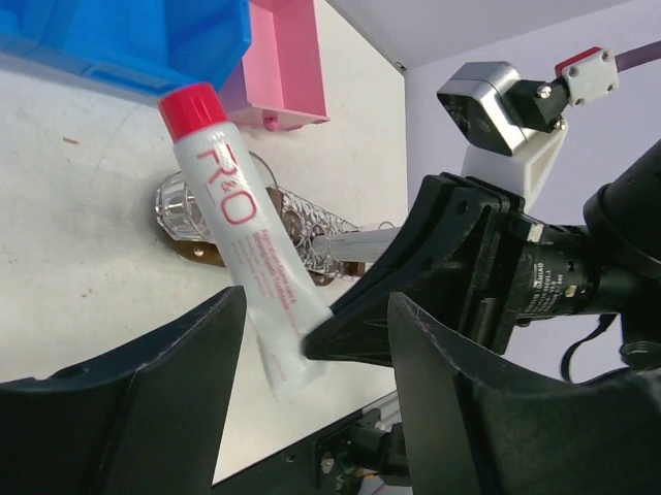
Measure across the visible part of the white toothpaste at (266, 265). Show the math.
Actual span ≈ 15.9 cm
Edge pixels: (192, 85), (313, 380)
Span in pixels = √((313 - 192)² + (380 - 85)²) = 319 px
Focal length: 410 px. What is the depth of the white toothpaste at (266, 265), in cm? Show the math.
Distance = focal length × actual span / span in pixels = 410 × 15.9 / 319 = 20.4 cm
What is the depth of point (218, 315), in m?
0.117
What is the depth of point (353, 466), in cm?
65.8
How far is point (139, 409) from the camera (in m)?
0.070
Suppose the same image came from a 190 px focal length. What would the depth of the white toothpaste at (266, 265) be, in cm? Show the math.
Distance = focal length × actual span / span in pixels = 190 × 15.9 / 319 = 9.5 cm
